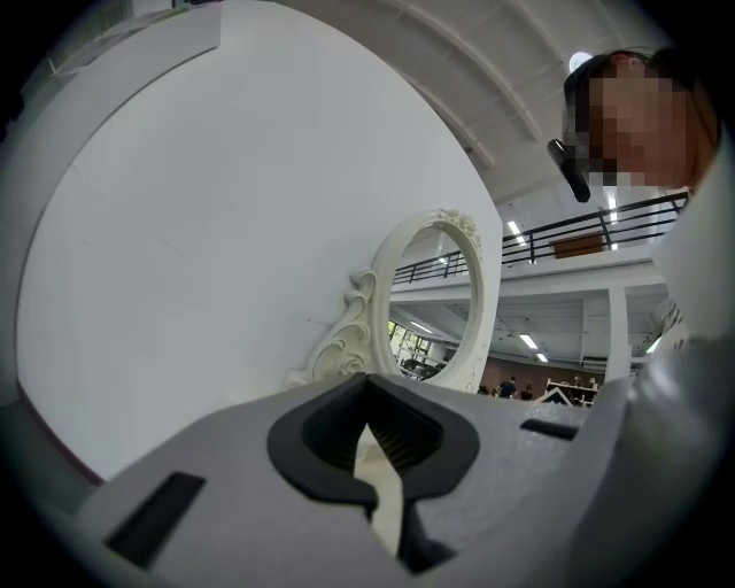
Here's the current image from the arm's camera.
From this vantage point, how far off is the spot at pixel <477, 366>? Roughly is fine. 0.63 meters
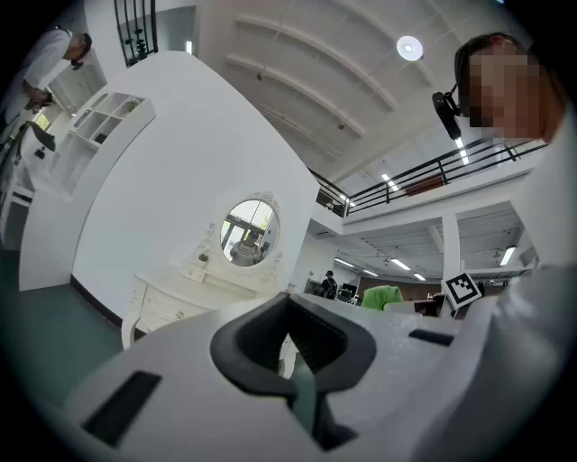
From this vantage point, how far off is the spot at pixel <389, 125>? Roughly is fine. 3.34 meters
